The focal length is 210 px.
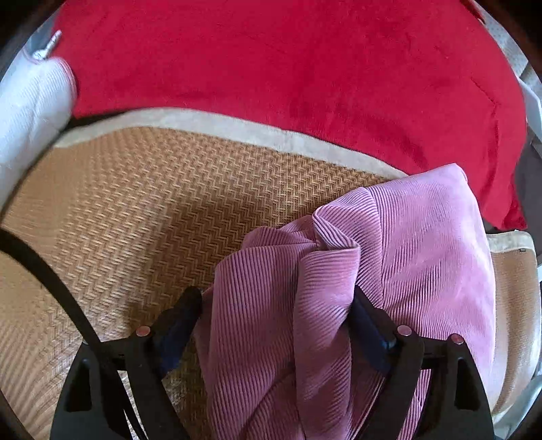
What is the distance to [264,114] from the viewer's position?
234 mm

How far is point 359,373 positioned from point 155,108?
0.334 m

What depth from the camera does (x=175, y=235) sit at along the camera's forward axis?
0.149 m

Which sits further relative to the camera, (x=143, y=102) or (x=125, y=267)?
(x=143, y=102)

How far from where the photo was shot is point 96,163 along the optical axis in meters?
0.157

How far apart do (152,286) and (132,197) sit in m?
0.079

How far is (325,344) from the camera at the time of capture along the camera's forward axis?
0.080 meters

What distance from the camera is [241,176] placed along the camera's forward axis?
0.621 ft

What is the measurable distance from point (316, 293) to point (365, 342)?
34 millimetres

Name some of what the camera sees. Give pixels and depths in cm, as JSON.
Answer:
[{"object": "mat", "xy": [169, 210], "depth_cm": 15.5}, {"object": "garment", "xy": [406, 271], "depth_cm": 11.7}, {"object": "blanket", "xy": [288, 68], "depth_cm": 19.7}]

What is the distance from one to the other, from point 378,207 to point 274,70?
7.93 inches

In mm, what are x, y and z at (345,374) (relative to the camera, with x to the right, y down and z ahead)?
(34, 65, 74)

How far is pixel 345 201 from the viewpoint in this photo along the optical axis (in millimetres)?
132

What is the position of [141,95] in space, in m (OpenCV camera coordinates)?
(-0.174, -0.184, 0.204)

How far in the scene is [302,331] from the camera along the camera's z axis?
83 millimetres

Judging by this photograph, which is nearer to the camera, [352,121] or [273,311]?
[273,311]

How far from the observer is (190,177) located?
0.569 feet

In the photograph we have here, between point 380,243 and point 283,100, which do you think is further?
point 283,100
